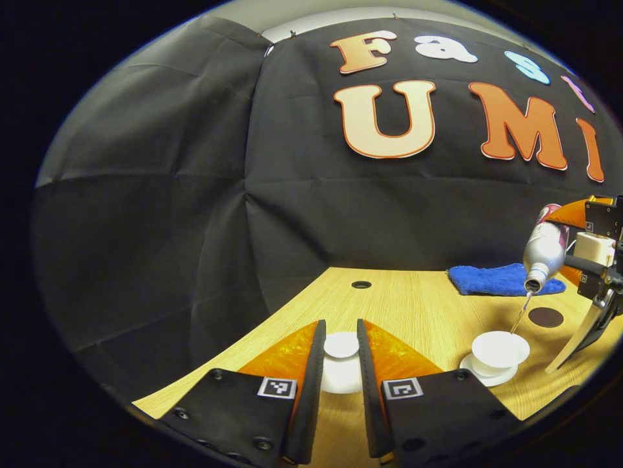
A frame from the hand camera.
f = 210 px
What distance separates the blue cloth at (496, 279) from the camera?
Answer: about 371 mm
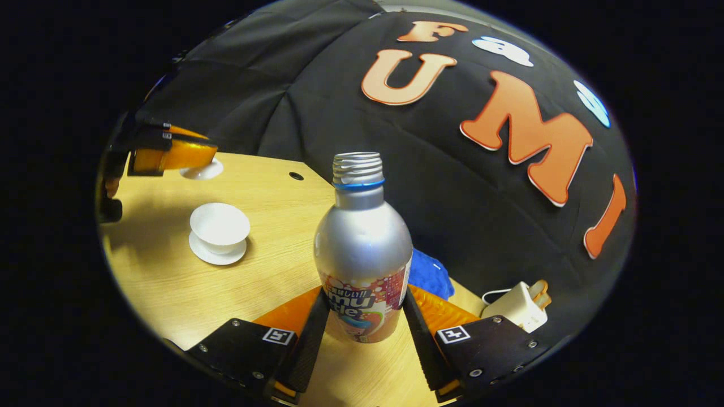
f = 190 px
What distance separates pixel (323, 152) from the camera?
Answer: about 582 mm
